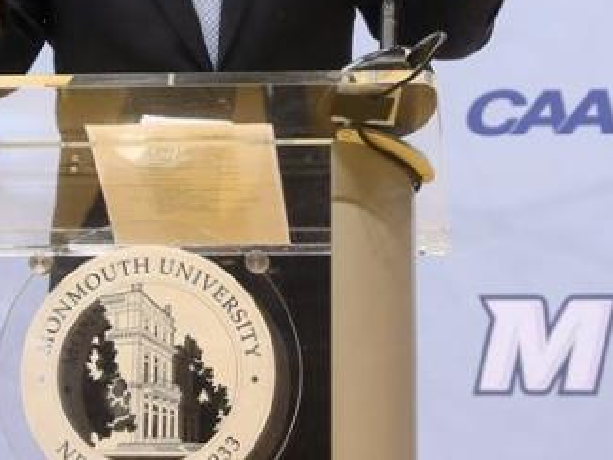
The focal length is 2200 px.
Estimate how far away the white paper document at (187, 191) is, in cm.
191.1
